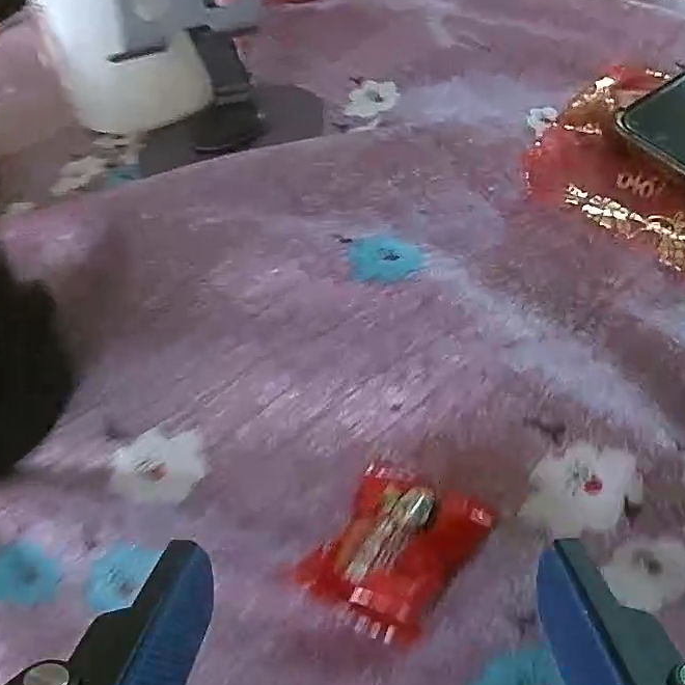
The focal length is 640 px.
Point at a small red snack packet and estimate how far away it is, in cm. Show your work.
Pixel: (407, 535)
Endpoints: (350, 518), (447, 584)
Size in pixels = √((447 − 350)² + (584 − 518)²) = 117 px
Physical size ≈ 2.5 cm
Distance = focal length × physical size ÷ size in pixels = 640 × 2.5 ÷ 117 = 13.7 cm
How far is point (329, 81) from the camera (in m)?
0.263
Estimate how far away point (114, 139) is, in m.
0.262
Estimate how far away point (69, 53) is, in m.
0.222
